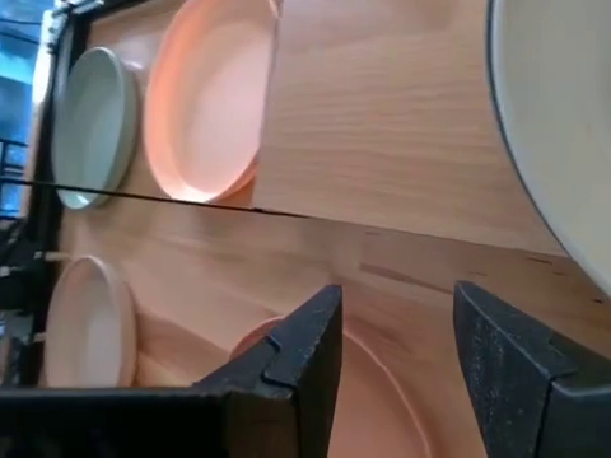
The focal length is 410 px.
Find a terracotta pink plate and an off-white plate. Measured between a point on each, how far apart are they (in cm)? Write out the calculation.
Terracotta pink plate: at (205, 97), depth ≈ 37.0 cm
Off-white plate: at (98, 106), depth ≈ 49.9 cm
Offset across the image ≈ 18.2 cm
Depth offset = 49.9 − 37.0 = 12.9 cm
Straight-line distance = √(offset across the image² + depth offset²) = √(18.2² + 12.9²) = 22.3 cm
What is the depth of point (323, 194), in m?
0.219
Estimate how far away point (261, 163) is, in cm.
25.1
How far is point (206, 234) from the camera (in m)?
0.357
